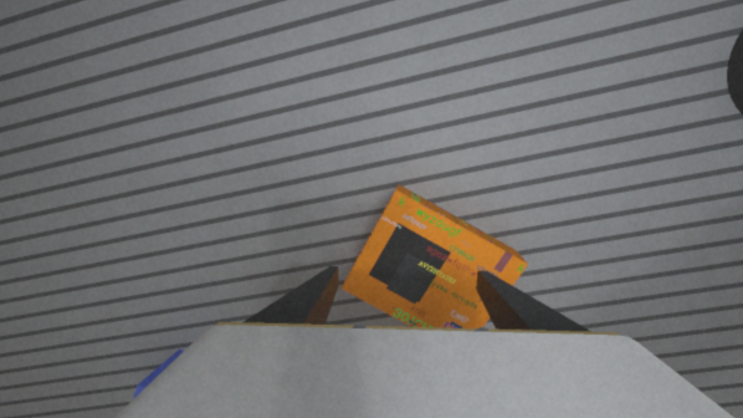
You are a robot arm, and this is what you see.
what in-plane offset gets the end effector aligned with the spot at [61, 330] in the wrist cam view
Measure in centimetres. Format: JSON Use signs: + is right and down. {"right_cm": -33.6, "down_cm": 11.1}
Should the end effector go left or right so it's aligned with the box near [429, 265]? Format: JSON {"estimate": "right"}
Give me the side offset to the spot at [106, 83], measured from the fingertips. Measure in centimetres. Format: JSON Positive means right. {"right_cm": -23.8}
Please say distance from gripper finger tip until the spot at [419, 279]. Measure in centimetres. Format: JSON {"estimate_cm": 7.4}
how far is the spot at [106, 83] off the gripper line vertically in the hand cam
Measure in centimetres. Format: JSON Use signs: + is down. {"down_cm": -11.6}
